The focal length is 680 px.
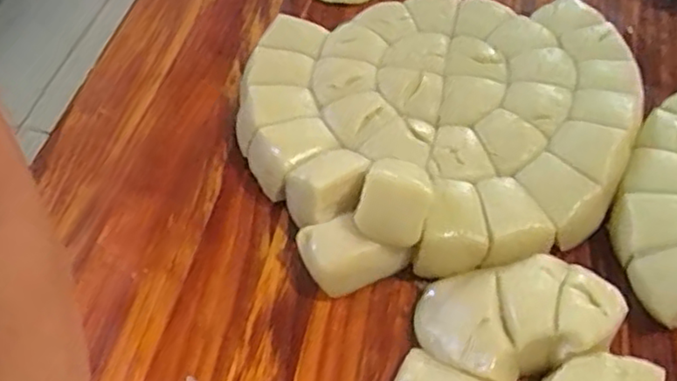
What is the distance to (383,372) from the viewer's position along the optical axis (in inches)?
17.46

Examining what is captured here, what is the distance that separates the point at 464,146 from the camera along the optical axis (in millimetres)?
508

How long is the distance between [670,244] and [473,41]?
23.4cm

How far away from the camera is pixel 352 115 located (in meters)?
0.530

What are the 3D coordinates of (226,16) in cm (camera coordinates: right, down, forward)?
(-11.1, -17.3, 68.4)

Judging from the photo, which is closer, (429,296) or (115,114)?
(429,296)

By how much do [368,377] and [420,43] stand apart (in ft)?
0.955

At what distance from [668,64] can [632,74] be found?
0.391 feet

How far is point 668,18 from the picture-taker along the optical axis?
677 mm

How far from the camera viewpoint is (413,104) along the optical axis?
53.7 cm

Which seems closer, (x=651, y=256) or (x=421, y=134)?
(x=651, y=256)

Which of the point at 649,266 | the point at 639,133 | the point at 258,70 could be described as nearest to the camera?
the point at 649,266

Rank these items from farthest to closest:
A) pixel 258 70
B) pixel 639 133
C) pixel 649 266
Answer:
1. pixel 258 70
2. pixel 639 133
3. pixel 649 266

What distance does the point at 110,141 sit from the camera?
0.576 metres

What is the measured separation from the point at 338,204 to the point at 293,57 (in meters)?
0.158

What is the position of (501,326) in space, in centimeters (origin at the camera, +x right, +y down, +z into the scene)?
(10.4, 8.6, 42.7)

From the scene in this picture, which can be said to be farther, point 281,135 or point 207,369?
point 281,135

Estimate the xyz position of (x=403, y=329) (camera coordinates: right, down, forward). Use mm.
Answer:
(44, 95, 459)

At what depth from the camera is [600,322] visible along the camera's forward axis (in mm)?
418

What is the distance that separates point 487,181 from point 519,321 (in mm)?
112

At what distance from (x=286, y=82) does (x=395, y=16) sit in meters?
0.121

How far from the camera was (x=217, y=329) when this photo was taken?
466 mm

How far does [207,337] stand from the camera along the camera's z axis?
1.520 feet
